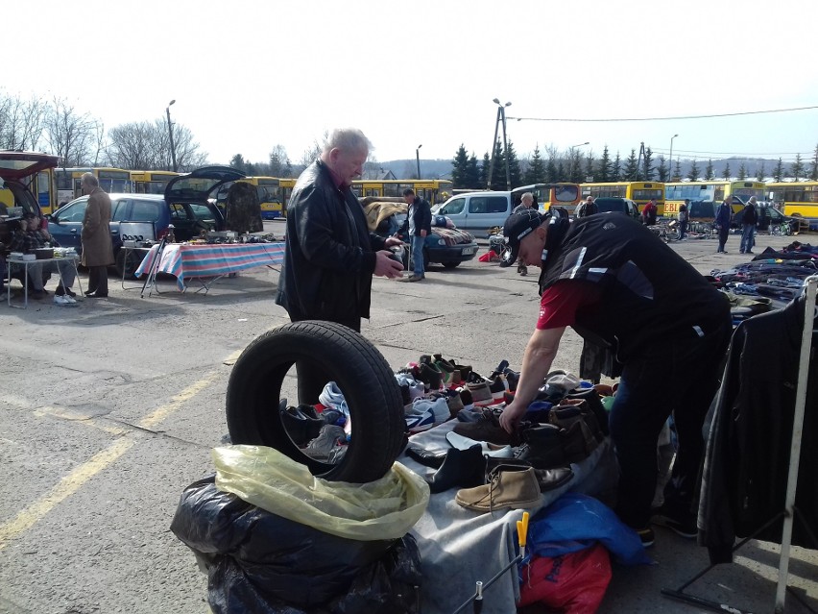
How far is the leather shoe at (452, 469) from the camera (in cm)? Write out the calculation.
Edge pixels: (426, 477), (484, 477)
Real span across the line of sight ≈ 26.9 cm
Apparent span = 484 - 426 = 58 px
Focal length ≈ 680 px
Depth = focal length × real span / apparent span = 680 × 26.9 / 58 = 315.4 cm
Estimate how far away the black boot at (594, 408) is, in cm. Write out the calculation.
Edge pixels: (568, 395), (609, 434)
Real span across the line of sight ≈ 30.9 cm
Apparent span = √((609 - 568)² + (434 - 395)²) = 57 px
Depth = focal length × real span / apparent span = 680 × 30.9 / 57 = 368.6 cm
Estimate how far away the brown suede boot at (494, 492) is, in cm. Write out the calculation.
Edge pixels: (455, 498), (540, 490)
Real span across the line of sight ≈ 37.1 cm
Apparent span = √((540 - 455)² + (498 - 490)²) = 85 px
Depth = focal length × real span / apparent span = 680 × 37.1 / 85 = 296.8 cm
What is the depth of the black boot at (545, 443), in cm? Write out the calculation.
Edge pixels: (516, 456), (565, 456)
Real span across the line of sight ≈ 23.6 cm
Apparent span = 565 - 516 = 49 px
Depth = focal length × real span / apparent span = 680 × 23.6 / 49 = 327.5 cm
